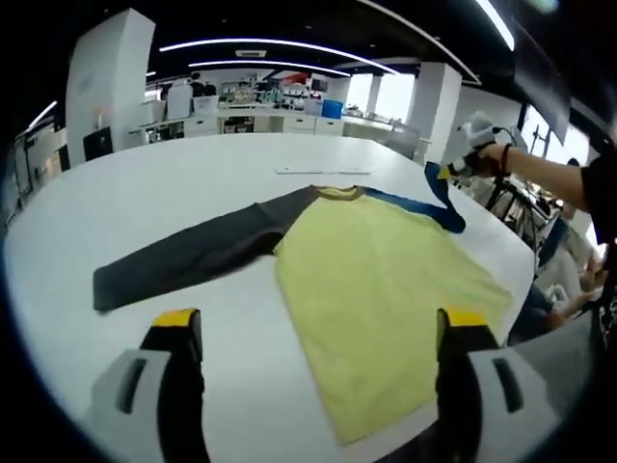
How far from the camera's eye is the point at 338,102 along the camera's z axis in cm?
232.7

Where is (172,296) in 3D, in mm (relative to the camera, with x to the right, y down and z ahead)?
(-171, 82, 184)

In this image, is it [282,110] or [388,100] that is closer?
[282,110]

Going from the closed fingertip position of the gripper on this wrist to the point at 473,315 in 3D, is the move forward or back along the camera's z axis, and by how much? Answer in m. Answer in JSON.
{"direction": "back", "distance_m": 0.046}

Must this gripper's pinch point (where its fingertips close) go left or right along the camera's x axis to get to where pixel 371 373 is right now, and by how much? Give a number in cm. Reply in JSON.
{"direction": "right", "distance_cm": 5.5}

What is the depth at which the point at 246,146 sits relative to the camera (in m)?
0.72

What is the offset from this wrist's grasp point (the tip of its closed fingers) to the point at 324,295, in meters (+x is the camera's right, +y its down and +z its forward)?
(0.011, 0.030, 0.104)

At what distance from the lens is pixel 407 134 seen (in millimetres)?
2552

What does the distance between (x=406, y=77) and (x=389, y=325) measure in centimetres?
639.1

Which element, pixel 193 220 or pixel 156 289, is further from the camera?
pixel 193 220

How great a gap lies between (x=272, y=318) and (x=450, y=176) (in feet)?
1.49

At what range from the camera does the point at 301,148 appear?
771 millimetres

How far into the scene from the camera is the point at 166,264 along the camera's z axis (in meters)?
0.21

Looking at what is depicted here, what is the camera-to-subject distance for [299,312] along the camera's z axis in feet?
0.68

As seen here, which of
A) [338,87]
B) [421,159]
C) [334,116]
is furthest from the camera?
[338,87]

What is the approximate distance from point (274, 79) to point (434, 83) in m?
4.52

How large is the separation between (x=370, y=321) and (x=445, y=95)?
4.82 meters

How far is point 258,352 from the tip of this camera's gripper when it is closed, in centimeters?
9.3

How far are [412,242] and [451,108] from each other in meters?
4.83

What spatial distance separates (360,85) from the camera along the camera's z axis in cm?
568.3

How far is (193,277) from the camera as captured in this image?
21.3 centimetres

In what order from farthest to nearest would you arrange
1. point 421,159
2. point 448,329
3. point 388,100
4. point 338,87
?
point 338,87 → point 388,100 → point 421,159 → point 448,329

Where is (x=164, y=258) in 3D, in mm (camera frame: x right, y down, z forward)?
(-213, 45, 222)

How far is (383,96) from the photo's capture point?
16.953ft

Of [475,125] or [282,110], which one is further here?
[282,110]

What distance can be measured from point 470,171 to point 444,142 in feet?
15.17

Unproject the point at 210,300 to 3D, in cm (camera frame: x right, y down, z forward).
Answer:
(-12.0, 8.2, 19.5)
